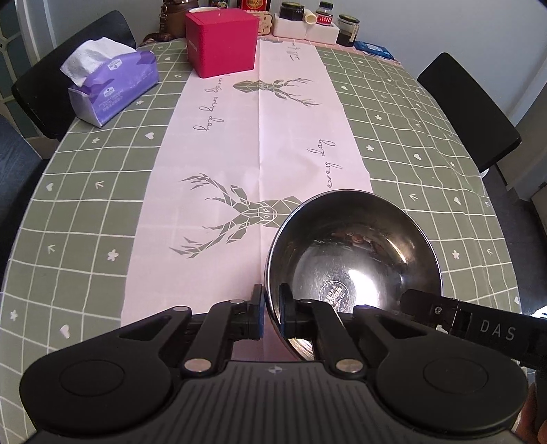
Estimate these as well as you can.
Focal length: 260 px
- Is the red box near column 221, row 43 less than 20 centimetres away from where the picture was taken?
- nope
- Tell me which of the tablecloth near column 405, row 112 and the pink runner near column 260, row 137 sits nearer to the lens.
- the pink runner
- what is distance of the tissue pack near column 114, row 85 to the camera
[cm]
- It's roughly 32.2 centimetres from the lens.
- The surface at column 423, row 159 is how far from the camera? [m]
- About 0.398 metres.
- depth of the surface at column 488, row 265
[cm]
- Depth: 30.5 centimetres.
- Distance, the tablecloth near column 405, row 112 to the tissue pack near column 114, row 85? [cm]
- My estimate is 56.9 centimetres.
